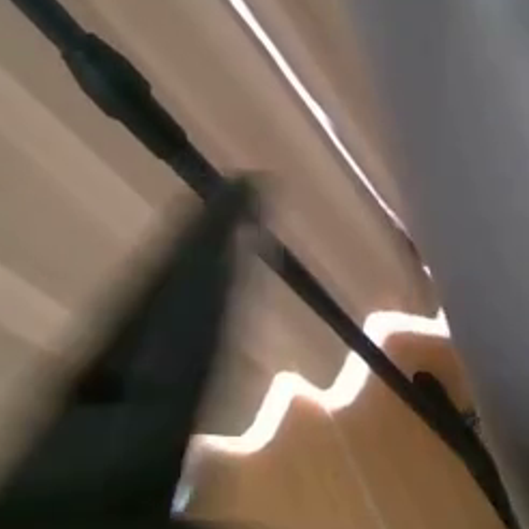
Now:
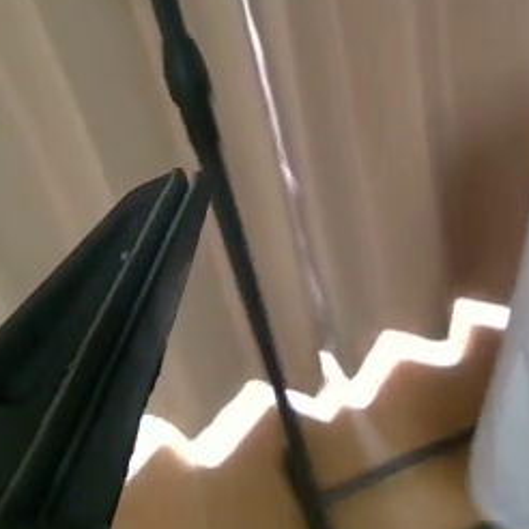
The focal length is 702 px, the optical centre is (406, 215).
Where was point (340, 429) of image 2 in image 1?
[464, 342]
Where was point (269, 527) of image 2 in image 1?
[419, 459]
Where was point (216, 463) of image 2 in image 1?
[348, 403]
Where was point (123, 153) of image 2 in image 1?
[130, 151]
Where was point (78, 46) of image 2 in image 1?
[28, 58]
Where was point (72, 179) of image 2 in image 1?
[89, 196]
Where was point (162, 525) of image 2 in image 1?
[318, 478]
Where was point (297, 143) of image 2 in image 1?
[308, 76]
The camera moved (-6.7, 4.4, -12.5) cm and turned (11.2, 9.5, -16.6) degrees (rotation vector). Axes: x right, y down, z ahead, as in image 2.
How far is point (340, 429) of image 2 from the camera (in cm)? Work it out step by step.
Same point in image 1: (464, 342)
Lens distortion: small
Corrected for the turn = (464, 342) rotated by (-11.2, -9.5, 16.6) degrees = (287, 485)
Disparity in y = 485 - 429 = 56 px
Pixels from centre = 485 - 215 = 270 px
Depth = (focal length * move down - pixels from centre * move ahead) / disparity = (702 * 4.4 - 270 * (-12.5)) / 56 = (3088.8 - (-3375)) / 56 = 6463.8 / 56 = 115.4 cm
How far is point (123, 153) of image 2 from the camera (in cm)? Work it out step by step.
Same point in image 1: (130, 151)
Lens distortion: small
Corrected for the turn = (130, 151) rotated by (-11.2, -9.5, 16.6) degrees = (3, 188)
Disparity in x = 3 - 123 = -120 px
Pixels from centre = 3 - 406 = -403 px
Depth = (focal length * move right - pixels from centre * move ahead) / disparity = (702 * (-6.7) - (-403) * (-12.5)) / (-120) = (-4703.4 - 5037.5) / (-120) = -9740.9 / (-120) = 81.2 cm
